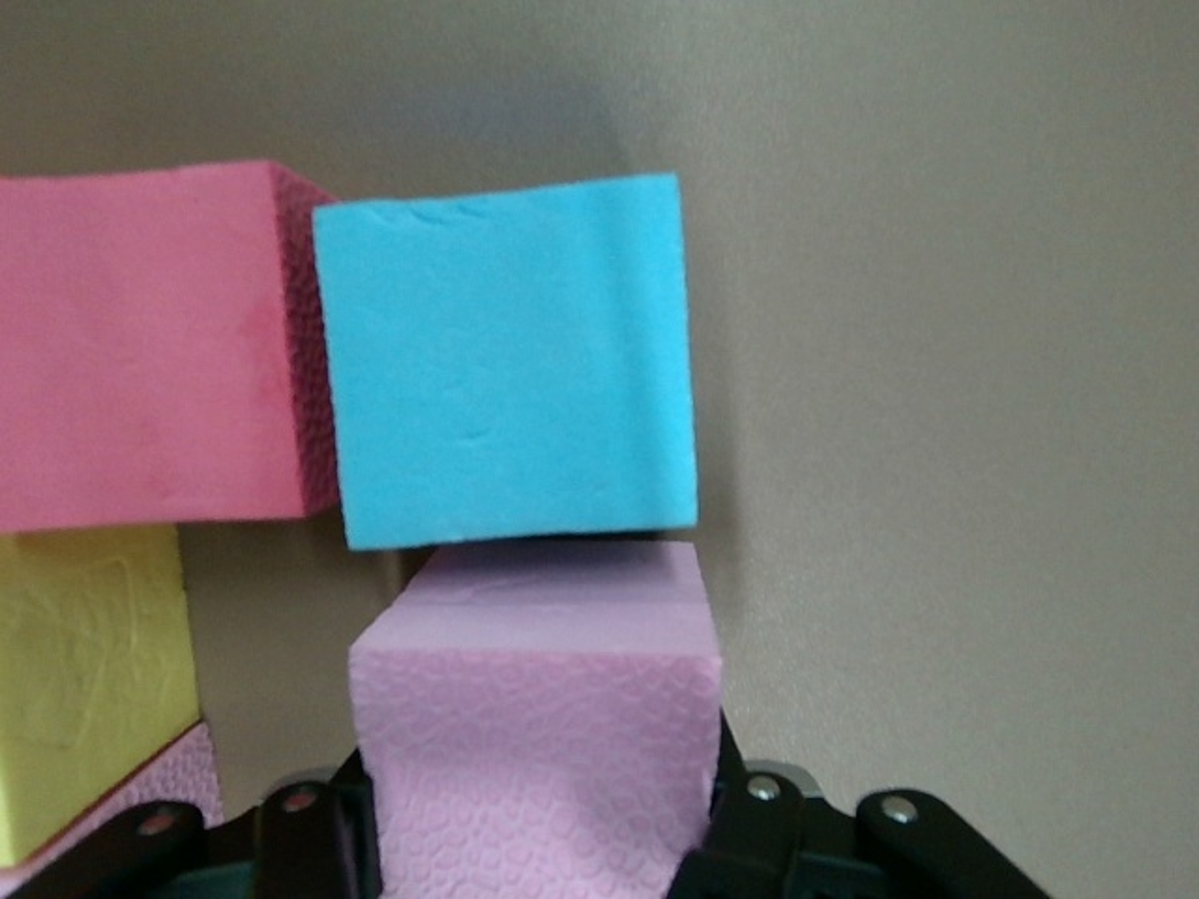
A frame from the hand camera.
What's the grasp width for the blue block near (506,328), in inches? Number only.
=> 2.3
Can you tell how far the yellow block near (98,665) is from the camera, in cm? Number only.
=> 15.5
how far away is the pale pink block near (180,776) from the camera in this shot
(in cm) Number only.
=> 18.1
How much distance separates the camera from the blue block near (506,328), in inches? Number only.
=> 4.7
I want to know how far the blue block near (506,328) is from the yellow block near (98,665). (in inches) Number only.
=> 4.7
